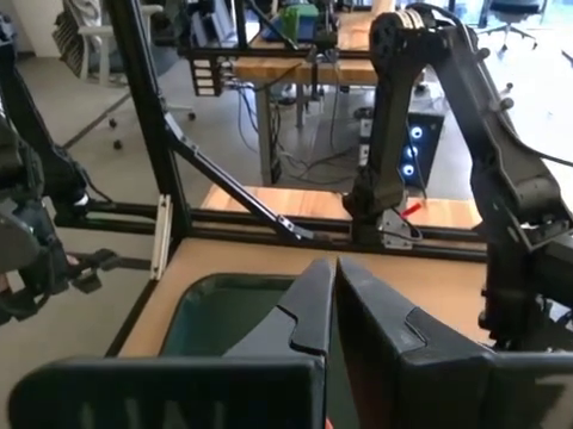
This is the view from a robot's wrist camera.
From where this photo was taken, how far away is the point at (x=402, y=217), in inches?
33.0 in from the camera.

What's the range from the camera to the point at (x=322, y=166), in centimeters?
Approximately 245.0 cm.

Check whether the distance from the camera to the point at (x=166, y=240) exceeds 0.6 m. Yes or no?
yes

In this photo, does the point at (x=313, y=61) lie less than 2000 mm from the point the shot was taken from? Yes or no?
yes

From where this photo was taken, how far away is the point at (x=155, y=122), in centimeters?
63.6 cm, roughly.

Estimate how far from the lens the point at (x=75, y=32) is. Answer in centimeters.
Looks like 254.9 cm.

